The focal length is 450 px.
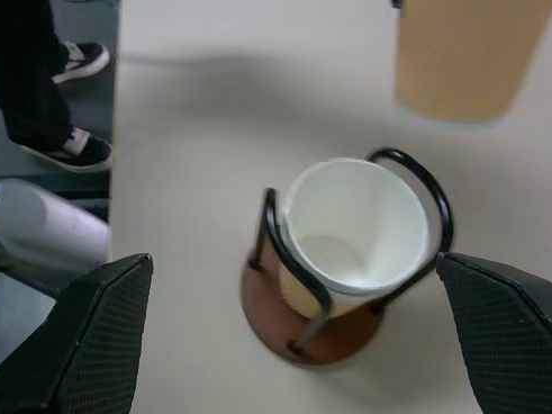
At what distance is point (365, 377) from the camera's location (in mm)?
295

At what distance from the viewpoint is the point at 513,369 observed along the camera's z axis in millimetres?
77

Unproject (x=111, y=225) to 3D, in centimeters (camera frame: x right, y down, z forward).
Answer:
(-12.4, 1.4, 32.7)

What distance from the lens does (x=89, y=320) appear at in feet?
0.221

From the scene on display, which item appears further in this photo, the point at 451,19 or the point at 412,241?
the point at 412,241

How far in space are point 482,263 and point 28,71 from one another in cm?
107.5

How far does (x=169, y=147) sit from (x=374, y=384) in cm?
23.6

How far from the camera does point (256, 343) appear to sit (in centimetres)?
29.8

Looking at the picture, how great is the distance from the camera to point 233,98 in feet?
1.288

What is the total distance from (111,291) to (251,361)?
23.4 cm

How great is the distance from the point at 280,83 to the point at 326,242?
18.2cm

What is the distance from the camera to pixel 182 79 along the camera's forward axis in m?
0.397

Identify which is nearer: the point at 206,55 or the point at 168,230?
the point at 168,230

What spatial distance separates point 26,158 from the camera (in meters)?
1.190

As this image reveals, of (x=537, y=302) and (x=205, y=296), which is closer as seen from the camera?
(x=537, y=302)

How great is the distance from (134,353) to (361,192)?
0.615ft

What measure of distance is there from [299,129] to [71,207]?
0.286 metres

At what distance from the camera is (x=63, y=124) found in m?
1.111

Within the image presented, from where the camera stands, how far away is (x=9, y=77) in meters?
0.927

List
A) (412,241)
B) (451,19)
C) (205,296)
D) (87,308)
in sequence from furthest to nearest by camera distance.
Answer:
(205,296), (412,241), (451,19), (87,308)

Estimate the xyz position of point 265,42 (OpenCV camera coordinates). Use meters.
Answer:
(-0.010, -0.157, 0.427)

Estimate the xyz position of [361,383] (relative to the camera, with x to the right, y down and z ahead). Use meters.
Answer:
(0.056, 0.116, 0.293)

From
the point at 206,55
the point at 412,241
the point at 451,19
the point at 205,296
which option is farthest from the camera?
the point at 206,55
